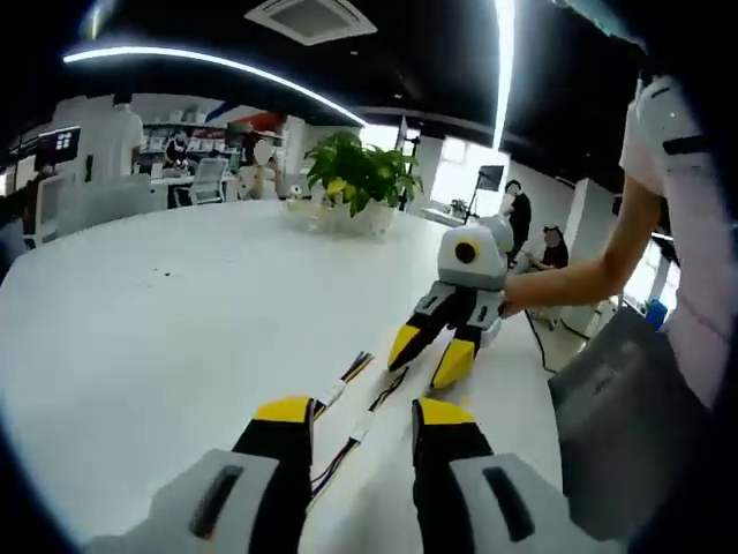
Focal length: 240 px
Q1. Would you say the point at (x=239, y=386) is behind the point at (x=280, y=257), depth-wise, from the camera's view?
[a] Yes
[b] No
A1. [b]

Q2. Guess how far the white table located at (x=162, y=312) is from the lens.
[a] 22.6 cm
[b] 10.8 cm
A2. [a]

Q3. Checking: how far is the point at (x=187, y=278) from my camera right now?
[a] 113.8 cm
[b] 16.4 cm
[c] 31.2 cm
[d] 59.6 cm
A3. [c]

Q4. Roughly how far is the white table located at (x=162, y=312) from the point at (x=239, y=386) in the actual scene?
[a] 34.9 cm
[b] 3.5 cm
[c] 7.5 cm
[d] 16.2 cm
A4. [d]

Q5. Out of the point at (x=227, y=397) and the point at (x=171, y=338), which one is the farther away?
[a] the point at (x=171, y=338)
[b] the point at (x=227, y=397)
A5. [a]

Q6. Which of the point at (x=540, y=320) and the point at (x=389, y=447) is the camera farther from?
[a] the point at (x=540, y=320)
[b] the point at (x=389, y=447)
A6. [a]

Q7. What is the true 3D distance from the point at (x=280, y=257) to the point at (x=389, y=447)?
[a] 67.0 cm
[b] 179.0 cm
[c] 41.0 cm
[d] 109.5 cm
A7. [c]

Q8. Could you tell me how far apart the point at (x=171, y=338) and the point at (x=227, y=397) really are?
[a] 10.7 cm
[b] 7.6 cm
A8. [a]

